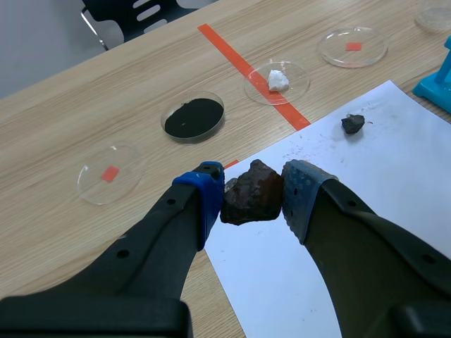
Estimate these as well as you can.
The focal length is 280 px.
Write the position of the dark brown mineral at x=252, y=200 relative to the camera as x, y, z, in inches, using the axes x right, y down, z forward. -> (0.5, 0.5, 5.4)
